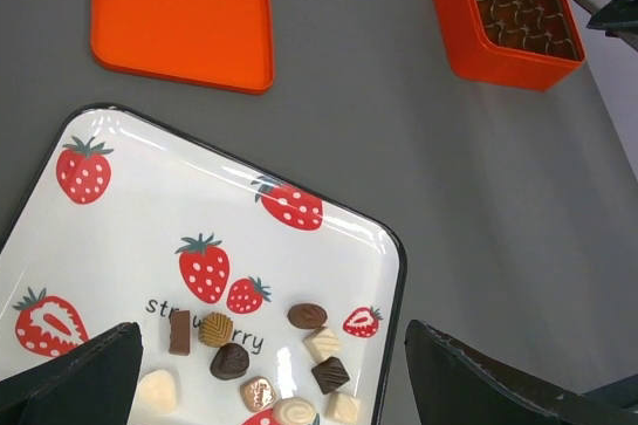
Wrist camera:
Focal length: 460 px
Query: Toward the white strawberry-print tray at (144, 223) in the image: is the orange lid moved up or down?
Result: Down
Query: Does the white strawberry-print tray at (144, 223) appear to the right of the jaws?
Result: No
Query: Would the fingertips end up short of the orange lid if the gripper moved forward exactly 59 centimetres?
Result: No
